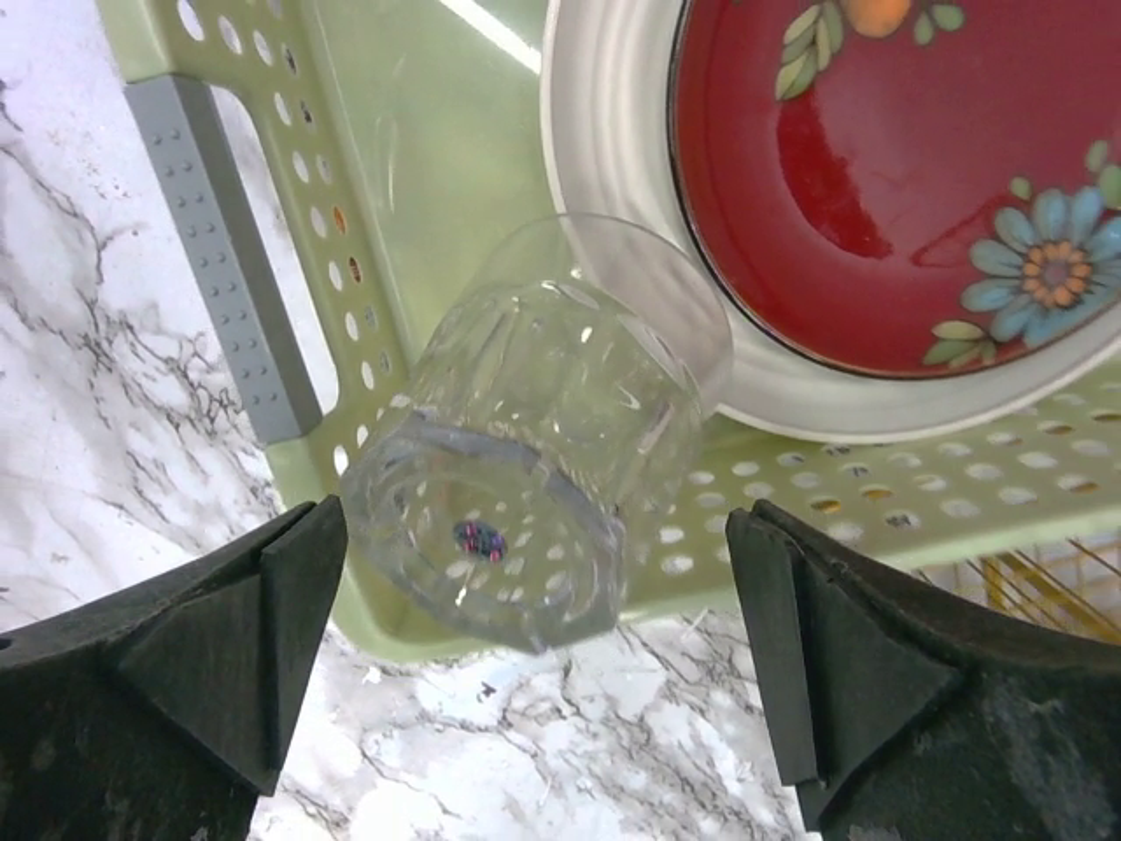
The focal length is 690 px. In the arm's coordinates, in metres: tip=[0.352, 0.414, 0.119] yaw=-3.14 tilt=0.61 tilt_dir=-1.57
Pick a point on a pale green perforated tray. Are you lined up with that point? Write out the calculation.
Pale green perforated tray: pixel (394, 121)
Spot straight below the gripper: (539, 515)
Offset right in the picture ≈ -0.047 m
Offset up in the picture ≈ 0.096 m
Picture right, in the arm's axes = (cos(yaw), sin(yaw)) = (cos(-3.14), sin(-3.14)) = (-1.000, -0.002)
Picture up, in the arm's axes = (-sin(yaw), cos(yaw)) = (0.002, -1.000)
Move = offset right × picture right + offset up × picture up = -0.047 × (-1.000, -0.002) + 0.096 × (0.002, -1.000) = (0.047, -0.096) m
Goal = tip + move = (0.352, 0.414) + (0.047, -0.096) = (0.399, 0.318) m
Length of the move = √(0.047² + (-0.096)²) = 0.107 m
Lined up (within 0.02 m)? 0.107 ≥ 0.02, so no
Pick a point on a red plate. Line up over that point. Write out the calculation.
Red plate: pixel (897, 167)
Spot straight below the gripper: (539, 515)
Offset right in the picture ≈ 0.105 m
Offset up in the picture ≈ 0.078 m
Picture right, in the arm's axes = (cos(yaw), sin(yaw)) = (cos(-3.14), sin(-3.14)) = (-1.000, -0.002)
Picture up, in the arm's axes = (-sin(yaw), cos(yaw)) = (0.002, -1.000)
Move = offset right × picture right + offset up × picture up = 0.105 × (-1.000, -0.002) + 0.078 × (0.002, -1.000) = (-0.105, -0.078) m
Goal = tip + move = (0.352, 0.414) + (-0.105, -0.078) = (0.247, 0.336) m
Length of the move = √((-0.105)² + (-0.078)²) = 0.131 m
Already lined up (within 0.02 m)? 0.131 ≥ 0.02, so no
